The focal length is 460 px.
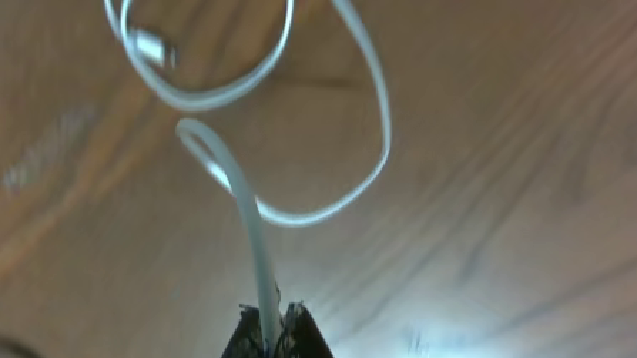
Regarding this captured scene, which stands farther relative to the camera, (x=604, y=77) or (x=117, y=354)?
(x=117, y=354)

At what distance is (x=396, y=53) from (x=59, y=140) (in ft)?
0.695

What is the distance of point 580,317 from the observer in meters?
0.284

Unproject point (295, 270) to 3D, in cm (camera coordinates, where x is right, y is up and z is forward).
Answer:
(-1.5, -5.6, 28.3)

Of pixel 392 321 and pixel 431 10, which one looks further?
pixel 392 321

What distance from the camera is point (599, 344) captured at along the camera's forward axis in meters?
0.285

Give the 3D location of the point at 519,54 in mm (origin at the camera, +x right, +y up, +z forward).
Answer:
(109, 68, 267)

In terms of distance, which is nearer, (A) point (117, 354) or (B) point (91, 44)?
(B) point (91, 44)

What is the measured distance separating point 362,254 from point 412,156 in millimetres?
65

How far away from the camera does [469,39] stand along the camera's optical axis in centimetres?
26.6

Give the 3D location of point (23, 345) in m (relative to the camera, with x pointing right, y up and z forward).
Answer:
(-0.201, -0.114, 0.291)

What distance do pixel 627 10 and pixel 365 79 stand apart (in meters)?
0.140

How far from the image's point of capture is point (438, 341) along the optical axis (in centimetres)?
28.6

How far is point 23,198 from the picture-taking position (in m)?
0.279

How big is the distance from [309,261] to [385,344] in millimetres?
69

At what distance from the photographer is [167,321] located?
11.34 inches

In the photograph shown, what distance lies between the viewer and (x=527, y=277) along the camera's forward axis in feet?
0.922

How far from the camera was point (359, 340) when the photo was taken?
287mm

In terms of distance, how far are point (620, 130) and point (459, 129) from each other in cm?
8.5

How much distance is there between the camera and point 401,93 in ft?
0.886

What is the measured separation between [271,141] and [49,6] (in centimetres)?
16.0
